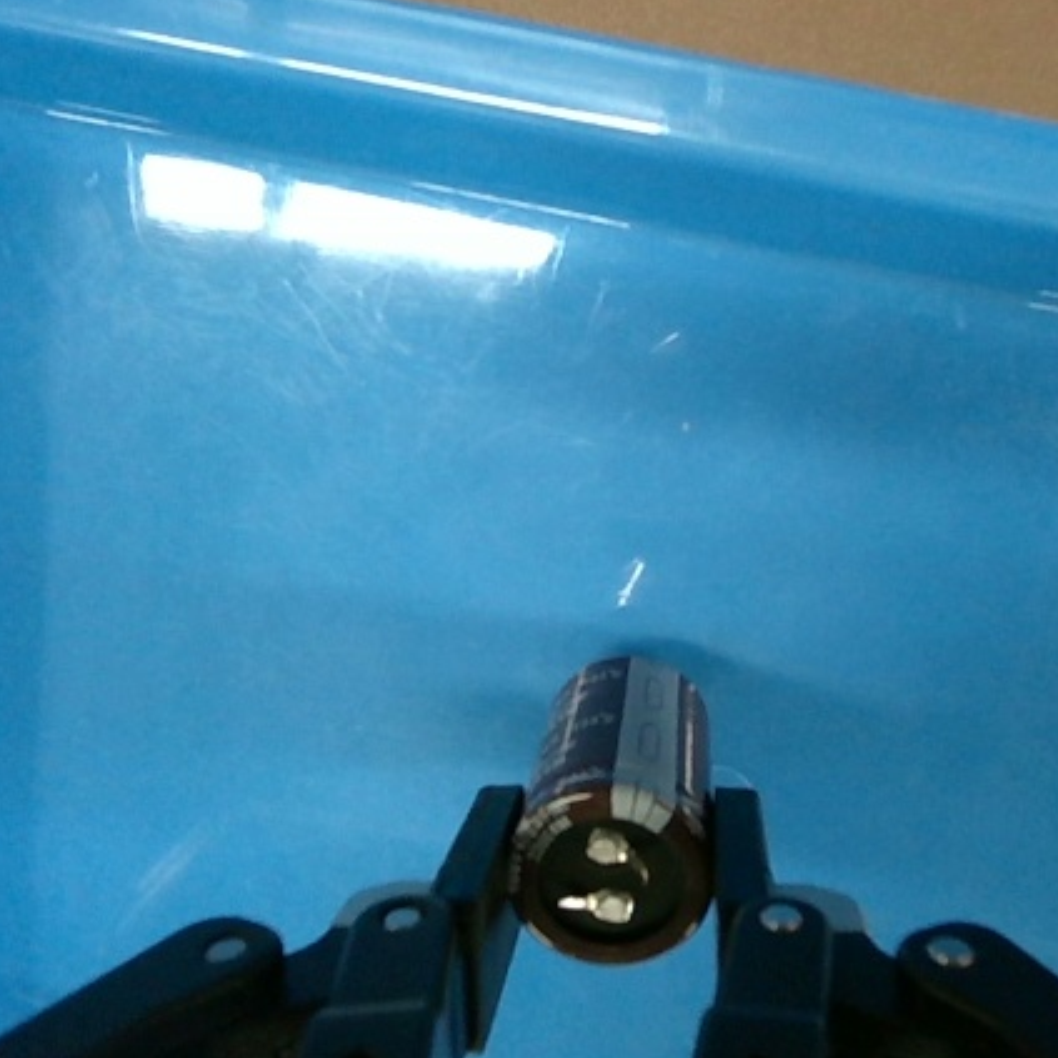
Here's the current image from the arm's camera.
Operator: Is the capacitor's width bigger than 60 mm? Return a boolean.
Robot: false
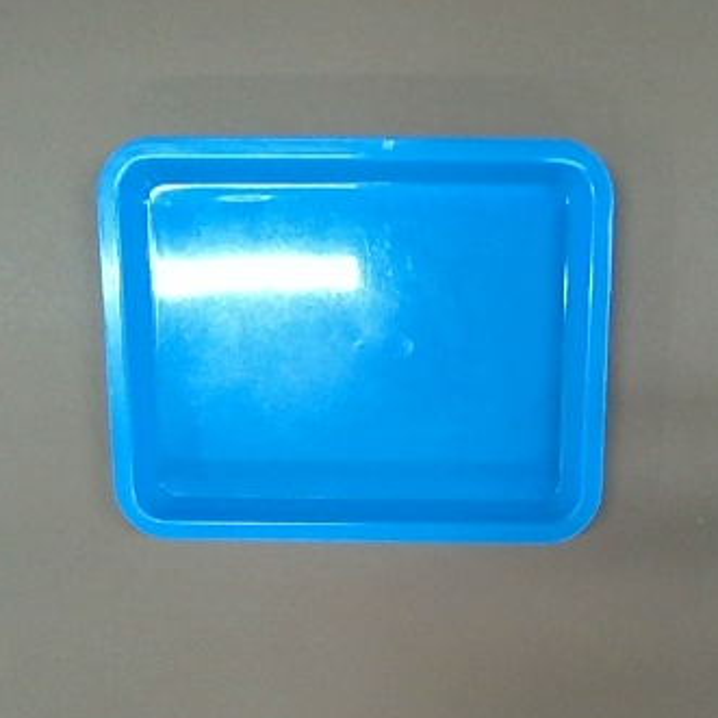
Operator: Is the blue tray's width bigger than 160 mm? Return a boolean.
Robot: true
